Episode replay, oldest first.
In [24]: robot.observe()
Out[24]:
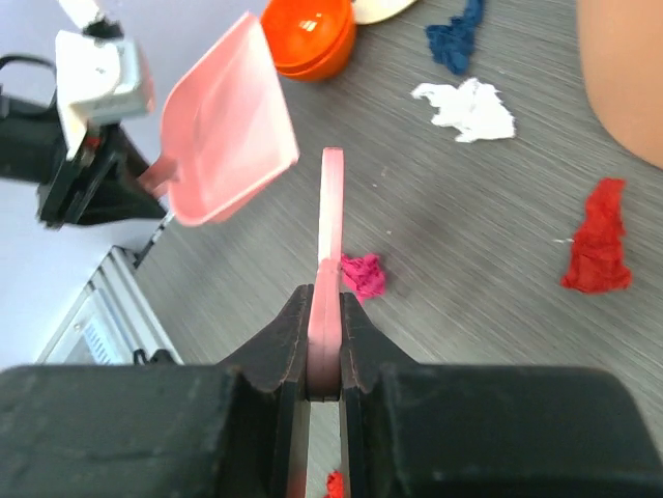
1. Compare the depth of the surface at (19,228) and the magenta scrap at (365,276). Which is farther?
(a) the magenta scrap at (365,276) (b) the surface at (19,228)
b
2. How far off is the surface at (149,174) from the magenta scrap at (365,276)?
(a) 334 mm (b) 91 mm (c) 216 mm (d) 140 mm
c
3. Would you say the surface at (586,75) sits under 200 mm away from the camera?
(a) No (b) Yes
a
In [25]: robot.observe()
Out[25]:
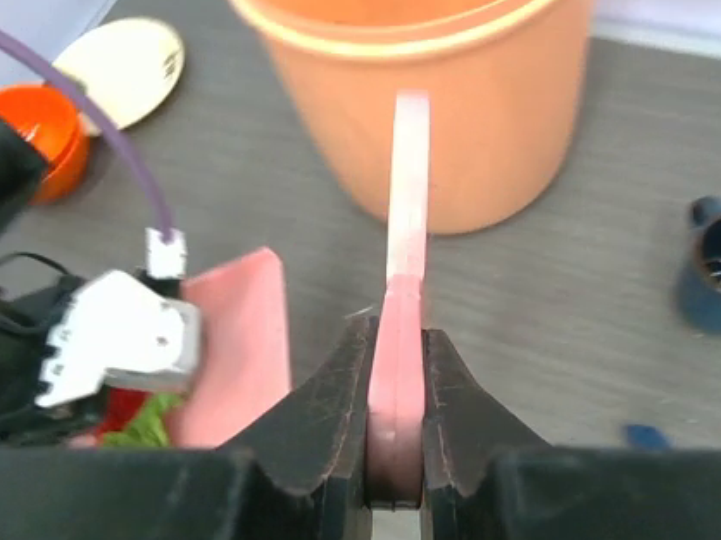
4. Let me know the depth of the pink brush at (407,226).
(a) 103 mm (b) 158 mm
b
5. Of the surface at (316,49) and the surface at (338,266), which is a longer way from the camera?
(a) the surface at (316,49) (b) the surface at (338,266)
b
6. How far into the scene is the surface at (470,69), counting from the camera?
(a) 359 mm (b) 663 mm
a
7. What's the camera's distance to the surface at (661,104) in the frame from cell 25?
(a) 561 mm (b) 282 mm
a
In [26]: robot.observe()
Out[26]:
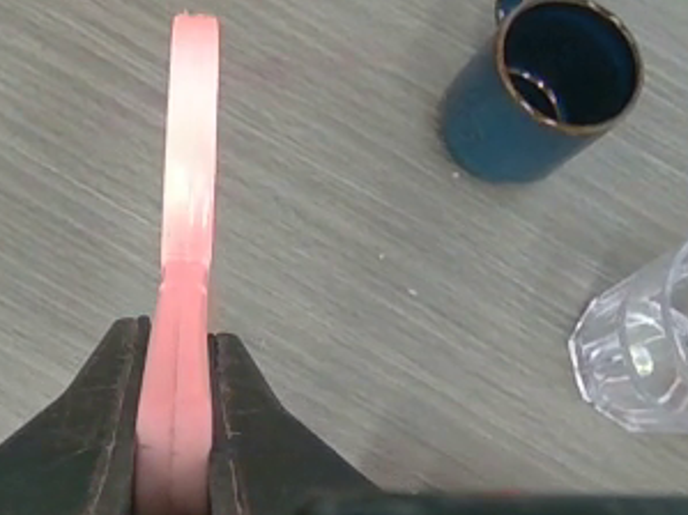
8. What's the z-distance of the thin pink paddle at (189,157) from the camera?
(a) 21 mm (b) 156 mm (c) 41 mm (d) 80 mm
b
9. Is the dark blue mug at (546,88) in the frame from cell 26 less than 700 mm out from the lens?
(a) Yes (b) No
a
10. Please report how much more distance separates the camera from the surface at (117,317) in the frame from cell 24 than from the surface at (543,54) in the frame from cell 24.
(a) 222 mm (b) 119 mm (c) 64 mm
a
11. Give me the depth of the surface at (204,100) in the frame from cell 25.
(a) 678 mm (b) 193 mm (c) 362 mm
a
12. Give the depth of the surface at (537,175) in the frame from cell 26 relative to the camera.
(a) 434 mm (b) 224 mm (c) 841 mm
a
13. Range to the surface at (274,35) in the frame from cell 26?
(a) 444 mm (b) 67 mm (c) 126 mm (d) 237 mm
a
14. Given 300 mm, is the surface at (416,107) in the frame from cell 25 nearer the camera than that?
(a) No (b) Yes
b
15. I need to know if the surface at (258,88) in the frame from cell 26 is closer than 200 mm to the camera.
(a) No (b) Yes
a
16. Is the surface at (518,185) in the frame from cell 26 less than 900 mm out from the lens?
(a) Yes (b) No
a
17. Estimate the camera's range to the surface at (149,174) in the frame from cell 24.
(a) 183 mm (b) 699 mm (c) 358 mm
c
